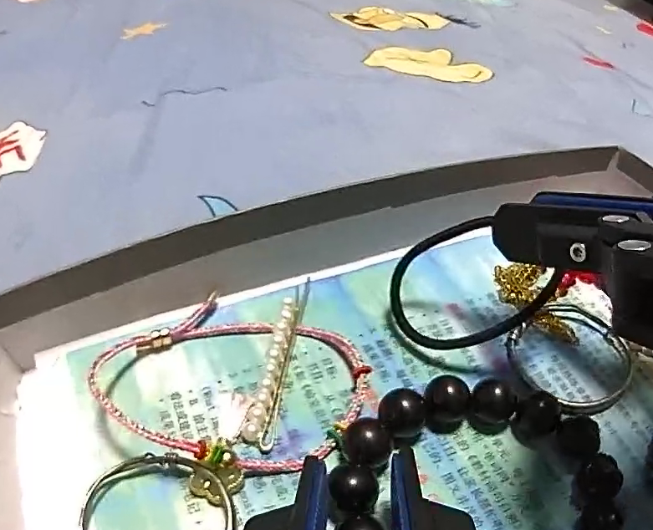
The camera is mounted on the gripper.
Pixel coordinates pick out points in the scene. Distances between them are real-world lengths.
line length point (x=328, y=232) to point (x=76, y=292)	92 mm
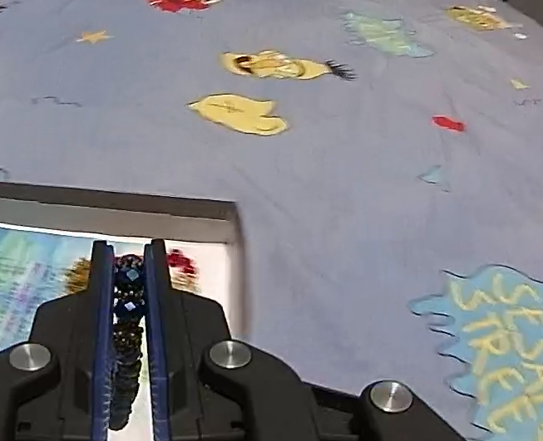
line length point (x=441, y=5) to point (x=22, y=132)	855 mm
